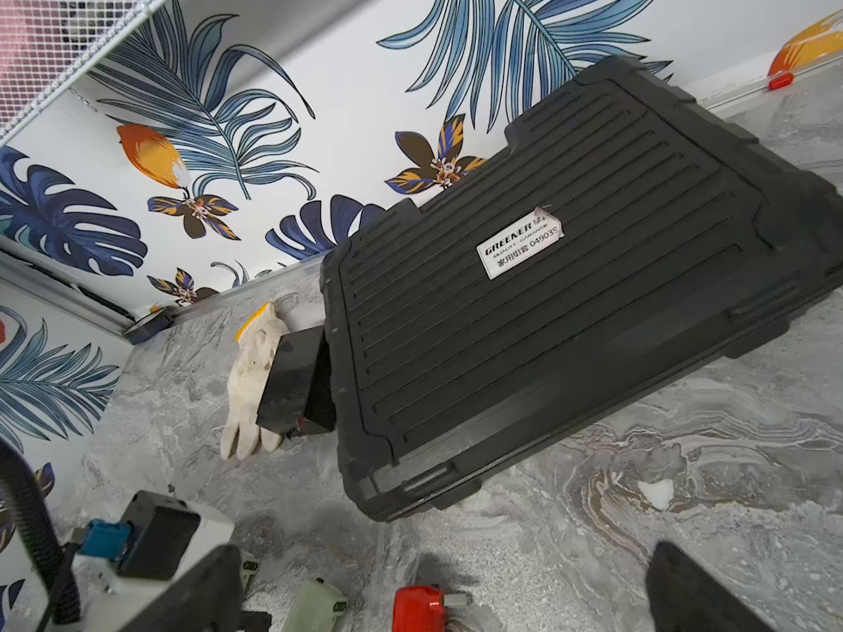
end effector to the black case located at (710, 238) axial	19.5 centimetres
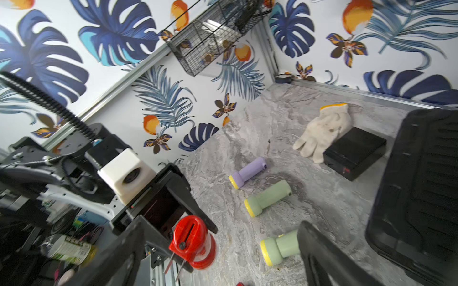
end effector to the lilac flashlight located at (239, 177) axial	32.8 centimetres
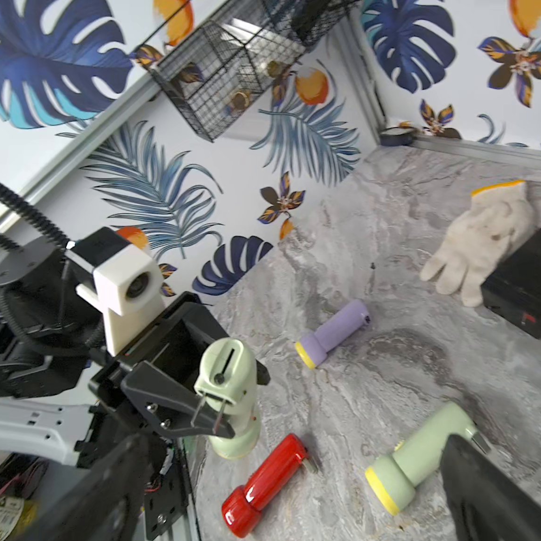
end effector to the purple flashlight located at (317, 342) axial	31.7 centimetres
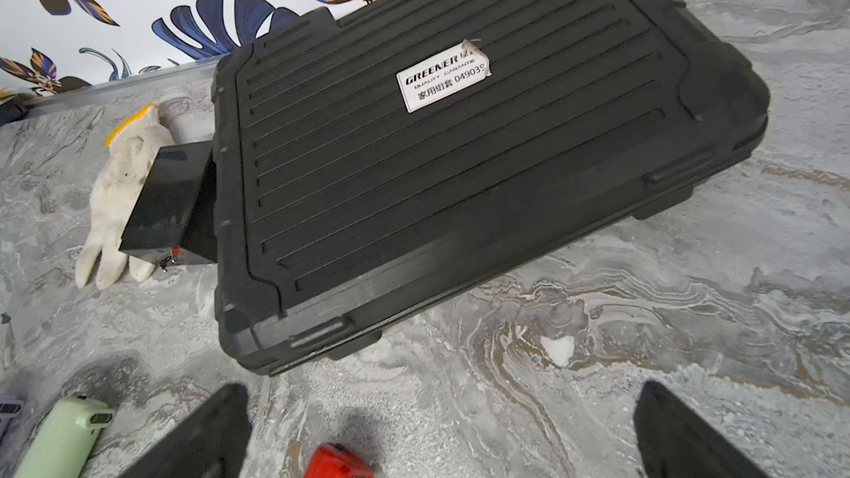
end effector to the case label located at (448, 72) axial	22.9 centimetres
